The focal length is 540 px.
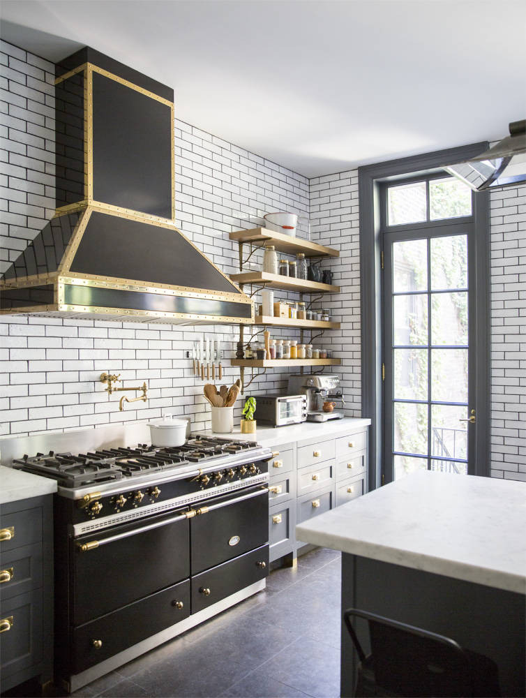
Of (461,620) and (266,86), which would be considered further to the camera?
(266,86)

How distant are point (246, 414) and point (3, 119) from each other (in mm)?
2409

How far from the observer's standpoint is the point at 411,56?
10.3 feet

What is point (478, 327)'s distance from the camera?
176 inches

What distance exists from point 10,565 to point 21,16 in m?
2.62

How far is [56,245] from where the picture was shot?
2.75 m

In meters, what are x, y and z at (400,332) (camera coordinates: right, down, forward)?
(1.28, -0.15, 5.03)

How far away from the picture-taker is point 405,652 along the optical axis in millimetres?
1460

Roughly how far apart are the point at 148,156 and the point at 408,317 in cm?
278

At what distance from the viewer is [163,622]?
9.29 ft

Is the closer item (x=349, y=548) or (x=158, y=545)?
(x=349, y=548)

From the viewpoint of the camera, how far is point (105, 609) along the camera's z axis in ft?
8.40

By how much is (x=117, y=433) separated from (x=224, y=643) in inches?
53.6

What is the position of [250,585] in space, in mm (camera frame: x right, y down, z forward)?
(-78, 1510, 3451)

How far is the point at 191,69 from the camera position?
10.8 feet

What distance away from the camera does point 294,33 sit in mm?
2887

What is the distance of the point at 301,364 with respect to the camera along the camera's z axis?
15.4 ft

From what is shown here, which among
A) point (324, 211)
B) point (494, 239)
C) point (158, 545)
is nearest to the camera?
point (158, 545)

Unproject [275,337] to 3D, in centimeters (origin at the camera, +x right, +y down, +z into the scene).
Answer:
(12, -11, 495)

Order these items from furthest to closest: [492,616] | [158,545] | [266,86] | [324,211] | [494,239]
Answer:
1. [324,211]
2. [494,239]
3. [266,86]
4. [158,545]
5. [492,616]

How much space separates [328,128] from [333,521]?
3242 mm

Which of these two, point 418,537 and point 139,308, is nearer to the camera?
point 418,537

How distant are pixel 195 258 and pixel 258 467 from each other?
54.7 inches
